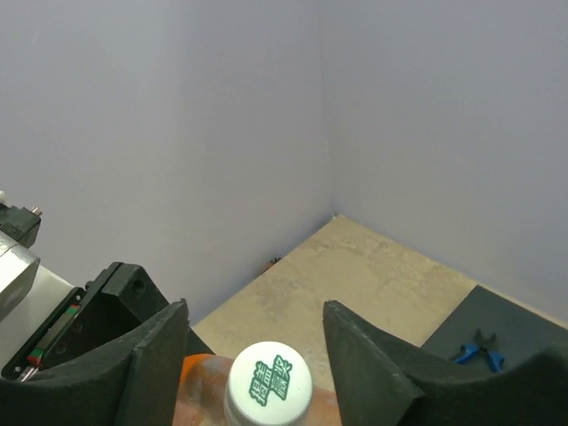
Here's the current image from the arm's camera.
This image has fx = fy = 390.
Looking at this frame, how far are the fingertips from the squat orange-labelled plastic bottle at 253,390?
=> around 29 mm
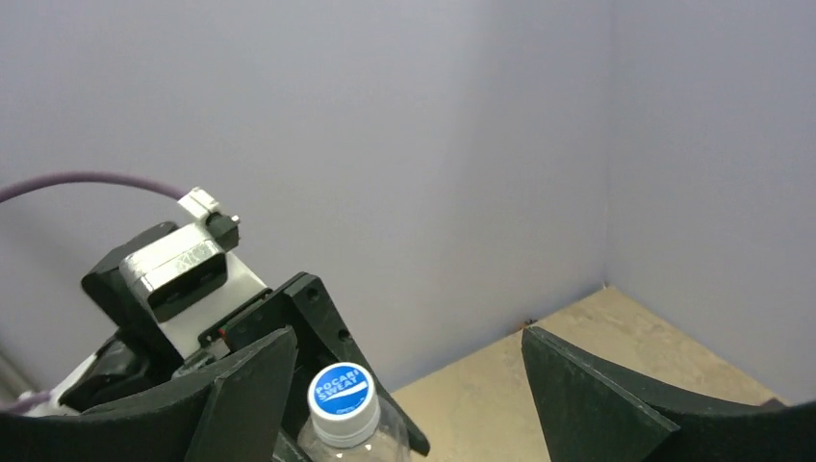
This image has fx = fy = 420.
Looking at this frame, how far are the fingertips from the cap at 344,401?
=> around 61 mm
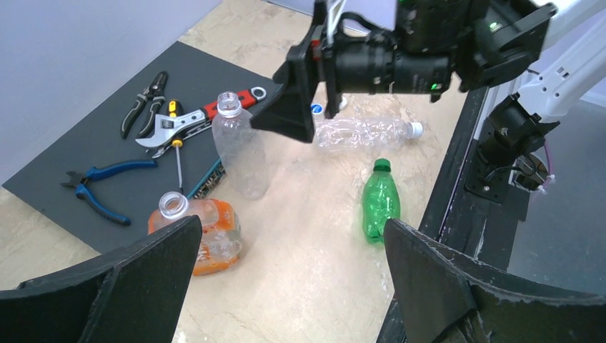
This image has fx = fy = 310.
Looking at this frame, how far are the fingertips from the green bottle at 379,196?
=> around 391 mm
